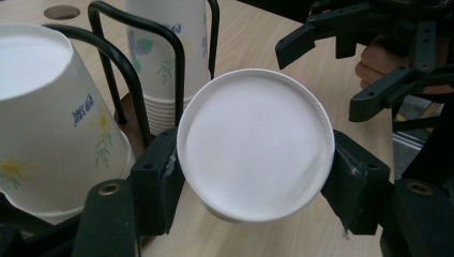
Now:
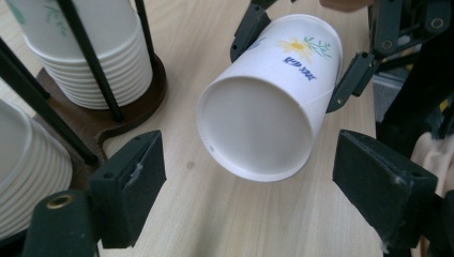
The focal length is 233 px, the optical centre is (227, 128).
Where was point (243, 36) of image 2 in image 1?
hidden
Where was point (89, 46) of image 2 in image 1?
[182, 92]
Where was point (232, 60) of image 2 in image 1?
hidden
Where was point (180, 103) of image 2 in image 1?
hidden
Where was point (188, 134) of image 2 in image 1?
hidden
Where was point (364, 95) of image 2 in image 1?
[385, 154]
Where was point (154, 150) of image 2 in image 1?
on the gripper
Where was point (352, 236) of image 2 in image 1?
out of view
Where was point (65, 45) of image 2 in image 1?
[161, 89]
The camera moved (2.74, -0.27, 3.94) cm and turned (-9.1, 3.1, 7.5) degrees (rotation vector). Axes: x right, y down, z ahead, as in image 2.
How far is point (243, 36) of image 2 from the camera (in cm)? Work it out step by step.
Match in image 1: hidden, so can't triangulate
Depth by eye ≈ 15.1 cm
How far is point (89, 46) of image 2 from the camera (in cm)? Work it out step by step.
Match in image 1: (182, 92)
Lens distortion: small
With the camera's turn undone = (182, 92) rotated by (9.1, -3.1, -7.5) degrees = (160, 60)
Disparity in x = 160 − 89 = 71 px
Pixels from centre = 160 − 227 = -67 px
Depth = (focal length × move right − pixels from centre × move ahead) / disparity = (233 × 2.74 − (-67) × 3.94) / 71 = (638.42 − (-263.98)) / 71 = 902.4 / 71 = 12.7 cm
